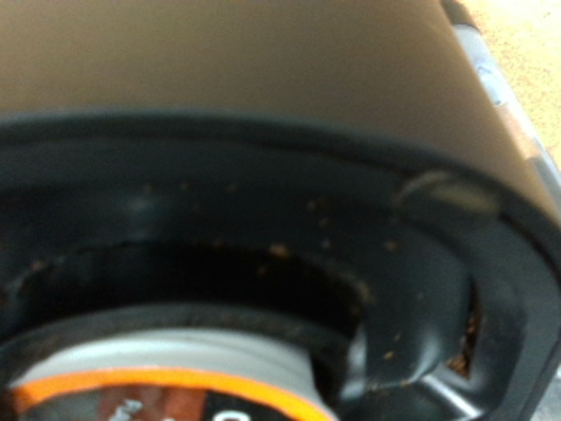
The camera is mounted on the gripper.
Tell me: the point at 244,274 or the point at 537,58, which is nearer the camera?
Measured from the camera, the closer of the point at 244,274 and the point at 537,58 is the point at 244,274.

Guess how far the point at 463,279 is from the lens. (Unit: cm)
Measured from the camera, the point at 463,279 is 8.0 cm away.

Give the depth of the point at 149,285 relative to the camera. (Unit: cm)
The point at 149,285 is at a depth of 6.4 cm.

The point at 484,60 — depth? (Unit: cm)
The estimated depth of the point at 484,60 from the camera is 32.2 cm.

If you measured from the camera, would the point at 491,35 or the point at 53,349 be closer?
Between the point at 491,35 and the point at 53,349, the one closer to the camera is the point at 53,349.

